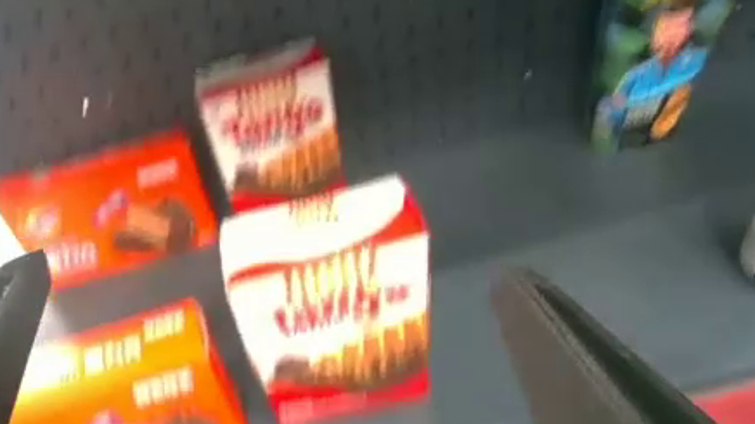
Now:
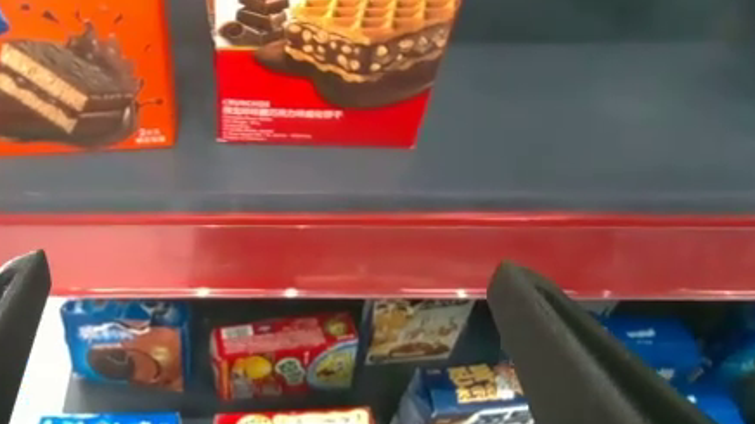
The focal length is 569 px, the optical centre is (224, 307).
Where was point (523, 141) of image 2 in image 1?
[511, 366]
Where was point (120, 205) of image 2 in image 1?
out of view
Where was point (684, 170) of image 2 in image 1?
hidden
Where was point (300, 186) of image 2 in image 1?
out of view
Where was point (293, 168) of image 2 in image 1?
out of view
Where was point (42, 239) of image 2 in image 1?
out of view
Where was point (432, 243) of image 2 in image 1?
out of view
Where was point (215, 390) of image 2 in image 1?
out of view
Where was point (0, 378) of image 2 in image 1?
on the gripper
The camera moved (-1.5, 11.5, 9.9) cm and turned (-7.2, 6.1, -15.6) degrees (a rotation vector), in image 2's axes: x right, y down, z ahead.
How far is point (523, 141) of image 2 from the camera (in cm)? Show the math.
Match in image 1: (511, 366)
Lens distortion: small
Without the rotation = (511, 366) rotated by (7.2, -6.1, 15.6) degrees = (421, 357)
Parallax in y = 357 - 141 = 216 px
Pixels from centre = 357 - 307 = 50 px
Depth = (focal length × move down - pixels from centre × move ahead) / parallax = (569 × 11.5 - 50 × 9.9) / 216 = (6543.5 - 495) / 216 = 6048.5 / 216 = 28.0 cm
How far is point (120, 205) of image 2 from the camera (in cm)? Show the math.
Match in image 1: out of view, so can't triangulate
Estimated depth ≈ 25.1 cm
